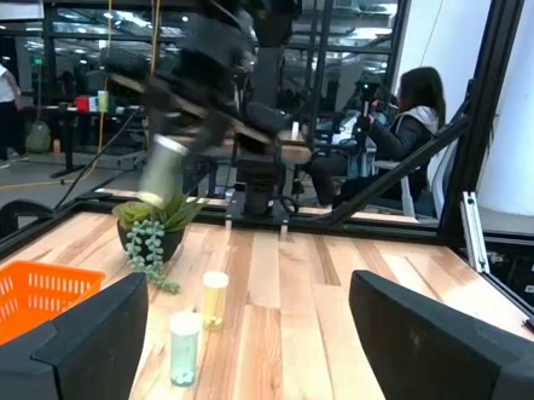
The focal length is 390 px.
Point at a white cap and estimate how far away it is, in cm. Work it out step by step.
Pixel: (186, 319)
Endpoints: (169, 323), (201, 323)
Size in the image = 201 - 169 = 32 px
Physical size ~ 2.7 cm
Distance = focal length * physical size / size in the image = 390 * 2.7 / 32 = 32.9 cm
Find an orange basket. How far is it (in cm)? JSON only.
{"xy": [30, 290], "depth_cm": 43.0}
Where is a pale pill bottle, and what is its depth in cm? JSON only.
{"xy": [216, 278], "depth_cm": 42.1}
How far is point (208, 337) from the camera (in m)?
0.421
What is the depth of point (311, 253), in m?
0.666
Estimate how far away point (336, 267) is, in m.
0.618
